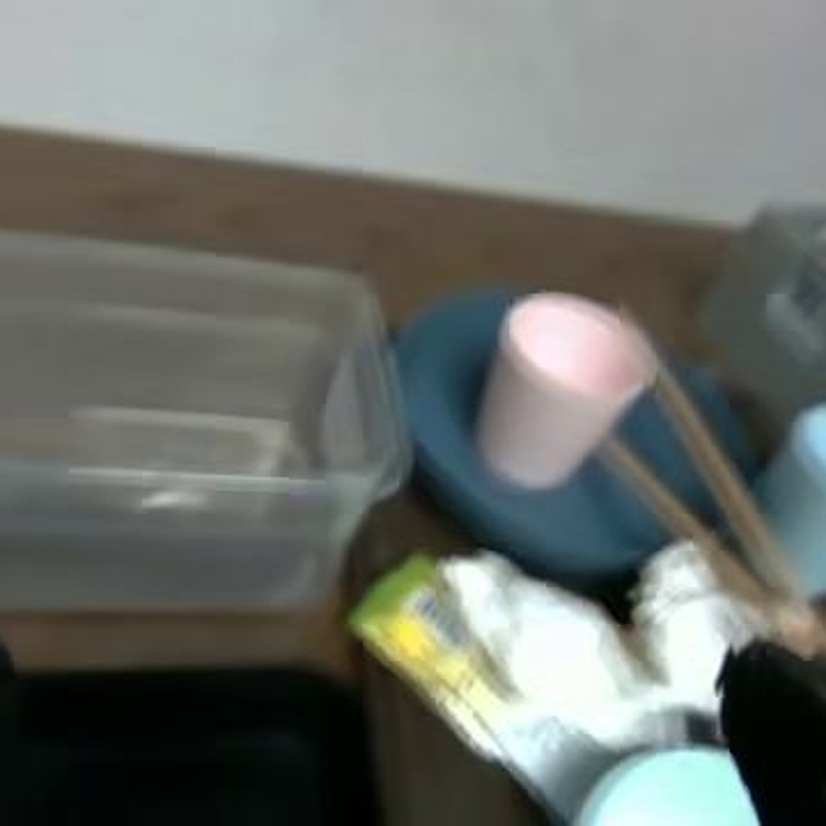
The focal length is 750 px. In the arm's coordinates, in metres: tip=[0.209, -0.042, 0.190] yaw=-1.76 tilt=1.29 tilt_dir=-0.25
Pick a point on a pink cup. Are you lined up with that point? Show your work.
Pink cup: at (542, 400)
Going straight down, the gripper lands: below the picture
Gap right in the picture: about 0.112 m
Gap up in the picture: about 0.218 m
Picture right, in the arm's axes = (cos(yaw), sin(yaw)) = (cos(-1.76), sin(-1.76)) = (-0.188, -0.982)
Picture up, in the arm's axes = (-sin(yaw), cos(yaw)) = (0.982, -0.188)
Move = gap right * picture right + gap up * picture up = 0.112 * (-0.188, -0.982) + 0.218 * (0.982, -0.188) = (0.193, -0.151) m
New position = tip + move = (0.209, -0.042) + (0.193, -0.151) = (0.402, -0.193) m
Length of the move = sqrt(0.193^2 + (-0.151)^2) = 0.245 m
Lined up (within 0.02 m)? 0.245 >= 0.02, so no
